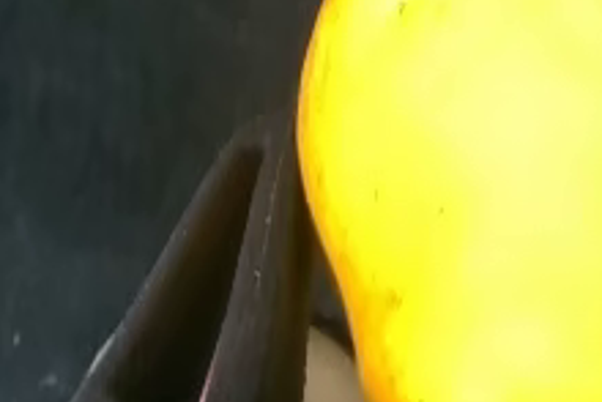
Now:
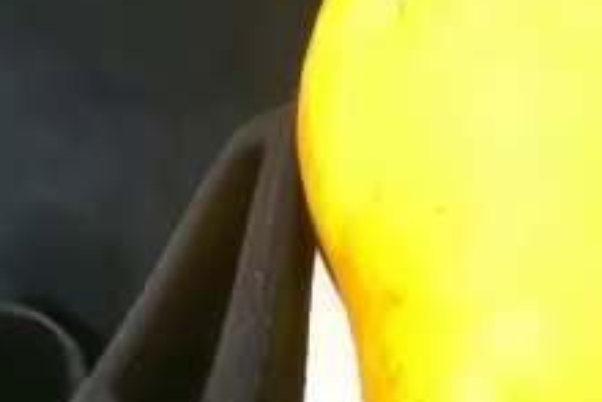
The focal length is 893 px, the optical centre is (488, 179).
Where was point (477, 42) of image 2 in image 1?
moved
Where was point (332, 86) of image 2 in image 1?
on the gripper
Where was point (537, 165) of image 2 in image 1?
moved
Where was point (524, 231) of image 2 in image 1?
moved
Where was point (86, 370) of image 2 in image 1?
out of view
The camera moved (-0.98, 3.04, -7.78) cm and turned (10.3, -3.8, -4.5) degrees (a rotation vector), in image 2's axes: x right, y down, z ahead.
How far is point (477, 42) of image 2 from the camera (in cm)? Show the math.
In image 1: it moved, so can't triangulate
Depth by eye ≈ 9.3 cm
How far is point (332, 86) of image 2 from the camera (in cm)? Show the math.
In image 1: it moves with the camera, so can't triangulate
Depth by eye ≈ 10.3 cm
